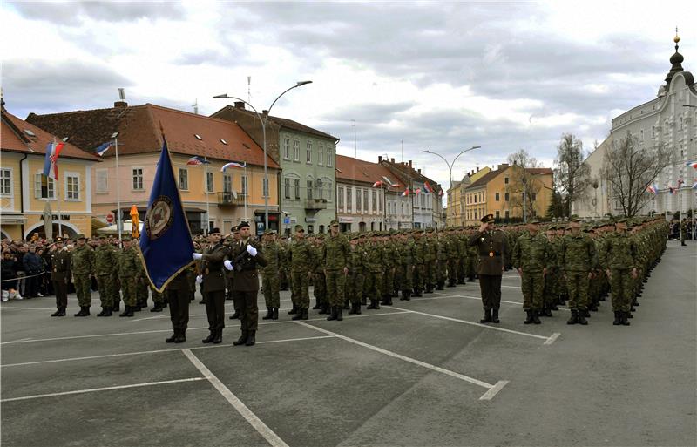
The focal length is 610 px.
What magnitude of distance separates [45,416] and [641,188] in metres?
71.2

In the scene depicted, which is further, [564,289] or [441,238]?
[441,238]

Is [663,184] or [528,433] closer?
[528,433]

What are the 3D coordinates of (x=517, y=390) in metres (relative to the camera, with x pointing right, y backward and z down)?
(1.89, -6.80, 1.87)

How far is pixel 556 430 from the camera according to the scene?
5.48m

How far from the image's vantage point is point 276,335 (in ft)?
34.9

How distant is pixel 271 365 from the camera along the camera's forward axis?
820 centimetres

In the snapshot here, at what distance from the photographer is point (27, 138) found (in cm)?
3366

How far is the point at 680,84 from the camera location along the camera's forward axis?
74.2 meters

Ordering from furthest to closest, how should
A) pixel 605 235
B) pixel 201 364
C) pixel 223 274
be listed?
pixel 605 235 → pixel 223 274 → pixel 201 364

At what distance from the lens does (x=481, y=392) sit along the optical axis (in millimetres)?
6730

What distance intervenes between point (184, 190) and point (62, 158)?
985cm

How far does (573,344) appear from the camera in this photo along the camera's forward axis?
31.2 feet

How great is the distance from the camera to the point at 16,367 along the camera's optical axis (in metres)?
8.61

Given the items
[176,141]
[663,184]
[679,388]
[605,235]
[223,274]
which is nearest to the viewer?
[679,388]

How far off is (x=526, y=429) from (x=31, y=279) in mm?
18822

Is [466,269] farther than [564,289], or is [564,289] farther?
[466,269]

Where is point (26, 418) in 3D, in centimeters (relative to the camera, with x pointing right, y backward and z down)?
(-318, -602, 193)

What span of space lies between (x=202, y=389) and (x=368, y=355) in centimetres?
264

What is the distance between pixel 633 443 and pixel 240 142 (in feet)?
160

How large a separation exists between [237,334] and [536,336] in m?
5.22

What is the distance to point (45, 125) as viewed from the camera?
156 feet

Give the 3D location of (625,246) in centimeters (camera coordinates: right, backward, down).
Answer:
(525, -1157, 43)
